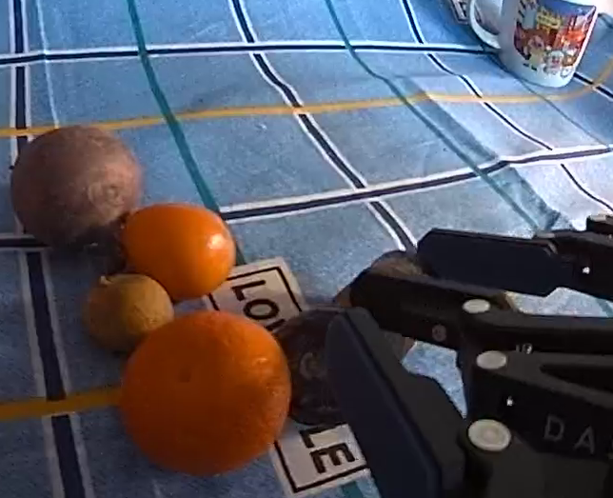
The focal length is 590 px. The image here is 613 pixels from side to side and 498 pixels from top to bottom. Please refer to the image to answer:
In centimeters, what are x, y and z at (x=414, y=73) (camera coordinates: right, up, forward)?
(8.4, 12.4, 41.2)

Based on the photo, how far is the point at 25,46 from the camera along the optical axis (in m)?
0.31

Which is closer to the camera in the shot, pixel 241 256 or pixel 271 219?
pixel 241 256

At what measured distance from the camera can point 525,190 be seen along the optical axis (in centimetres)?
31.2

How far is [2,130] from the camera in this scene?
0.26 m

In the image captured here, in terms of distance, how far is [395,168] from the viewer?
0.31m

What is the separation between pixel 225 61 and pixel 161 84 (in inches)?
2.11

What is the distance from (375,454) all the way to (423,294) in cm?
7.3

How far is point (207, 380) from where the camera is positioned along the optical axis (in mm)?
144

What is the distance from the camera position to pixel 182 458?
0.465 feet

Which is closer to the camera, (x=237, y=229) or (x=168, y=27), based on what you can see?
(x=237, y=229)

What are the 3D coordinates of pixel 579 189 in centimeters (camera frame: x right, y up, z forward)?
(17.3, 2.9, 33.4)

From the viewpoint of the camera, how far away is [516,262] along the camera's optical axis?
190 mm

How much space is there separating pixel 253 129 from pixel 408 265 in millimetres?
138

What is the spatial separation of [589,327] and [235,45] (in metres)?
0.31

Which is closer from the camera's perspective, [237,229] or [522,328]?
[522,328]

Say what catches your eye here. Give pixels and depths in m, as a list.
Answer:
- small brownish fruit [128, 310]: 0.174 m
- printed mug [544, 14]: 0.418 m
- purple-brown round fruit [75, 184]: 0.188 m

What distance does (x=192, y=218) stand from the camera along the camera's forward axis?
199mm
